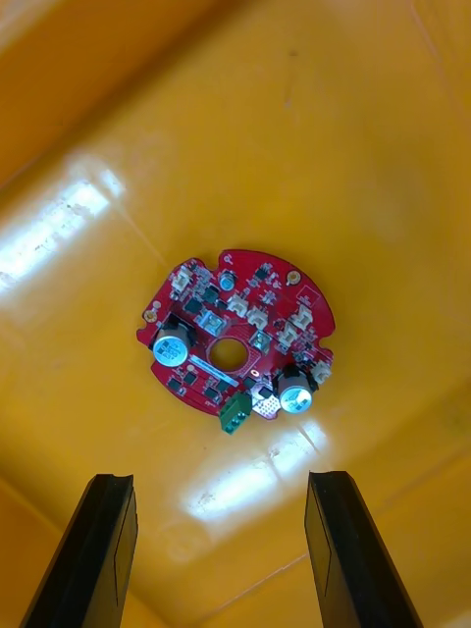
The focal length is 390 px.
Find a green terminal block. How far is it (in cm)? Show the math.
Position in the image: (239, 406)
Endpoints: (222, 428), (248, 396)
Size in the image = sqrt((248 - 222)^2 + (428 - 396)^2) = 41 px
Actual size ≈ 2.1 cm
Distance = focal length * actual size / size in the image = 390 * 2.1 / 41 = 20.0 cm
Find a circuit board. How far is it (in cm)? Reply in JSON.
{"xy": [277, 315], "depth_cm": 18.1}
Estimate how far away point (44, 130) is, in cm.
15.9
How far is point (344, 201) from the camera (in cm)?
18.1
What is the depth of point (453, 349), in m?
0.207
